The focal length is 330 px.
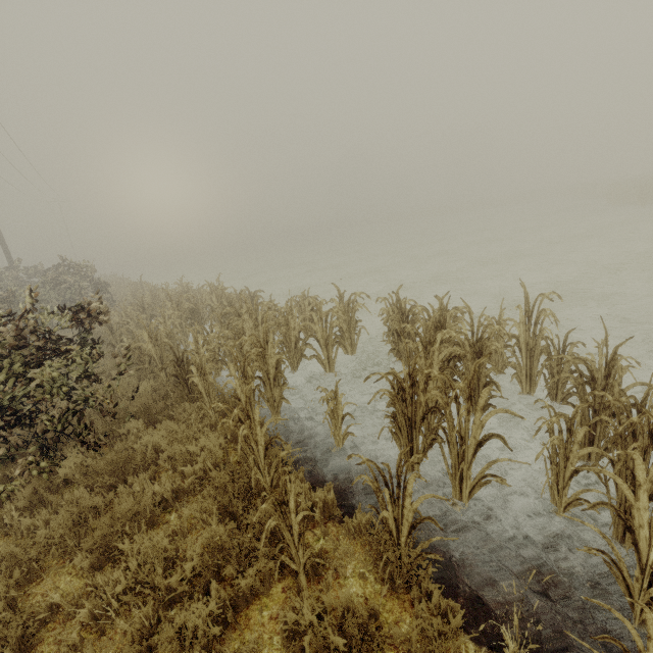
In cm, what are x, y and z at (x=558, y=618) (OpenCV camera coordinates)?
(189, 237, 265)

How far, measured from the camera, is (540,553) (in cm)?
318

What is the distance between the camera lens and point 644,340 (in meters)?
6.89

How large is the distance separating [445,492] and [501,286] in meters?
10.5

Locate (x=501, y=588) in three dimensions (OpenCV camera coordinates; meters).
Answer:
(1.57, 2.34, 2.92)

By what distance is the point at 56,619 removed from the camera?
10.7 ft

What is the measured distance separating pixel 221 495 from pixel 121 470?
6.64 feet

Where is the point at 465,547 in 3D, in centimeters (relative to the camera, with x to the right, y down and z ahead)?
(142, 225, 333)

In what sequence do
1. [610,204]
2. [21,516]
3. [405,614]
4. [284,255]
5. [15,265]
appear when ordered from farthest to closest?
1. [284,255]
2. [610,204]
3. [15,265]
4. [21,516]
5. [405,614]

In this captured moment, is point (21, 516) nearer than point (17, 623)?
No

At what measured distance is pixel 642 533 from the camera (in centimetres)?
236

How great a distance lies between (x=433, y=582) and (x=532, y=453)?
2384mm

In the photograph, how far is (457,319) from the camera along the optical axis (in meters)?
6.51

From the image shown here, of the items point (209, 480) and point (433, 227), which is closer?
point (209, 480)

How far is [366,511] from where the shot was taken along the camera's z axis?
3871 millimetres

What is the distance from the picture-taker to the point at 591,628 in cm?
258

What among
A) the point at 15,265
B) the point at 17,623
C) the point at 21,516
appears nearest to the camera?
the point at 17,623

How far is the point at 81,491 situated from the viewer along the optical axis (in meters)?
4.41

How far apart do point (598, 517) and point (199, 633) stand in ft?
13.1

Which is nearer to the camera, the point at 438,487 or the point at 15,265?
the point at 438,487

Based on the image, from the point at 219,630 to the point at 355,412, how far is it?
3.62 m

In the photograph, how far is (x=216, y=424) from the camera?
587 centimetres
